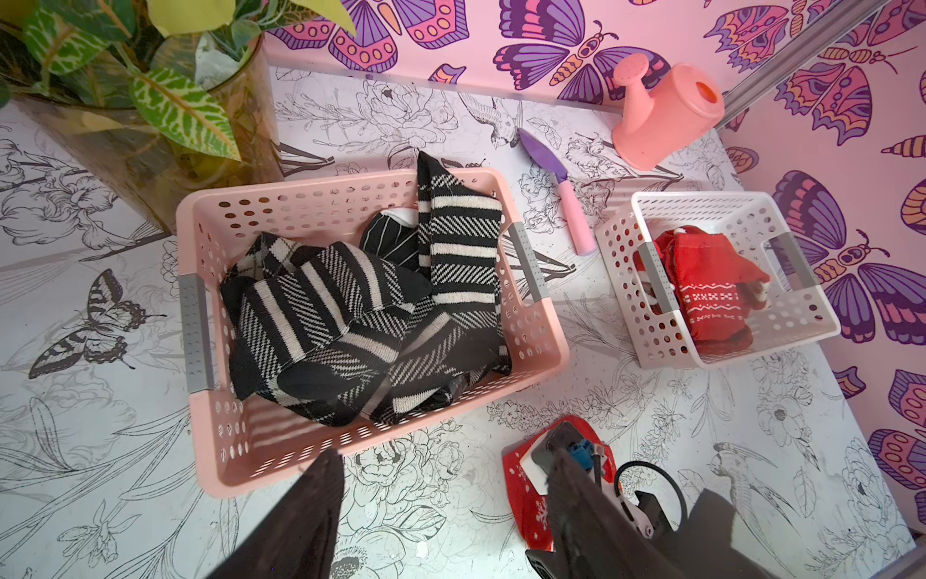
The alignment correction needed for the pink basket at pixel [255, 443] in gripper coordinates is 16 cm to the left and 15 cm down.
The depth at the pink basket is 28 cm.
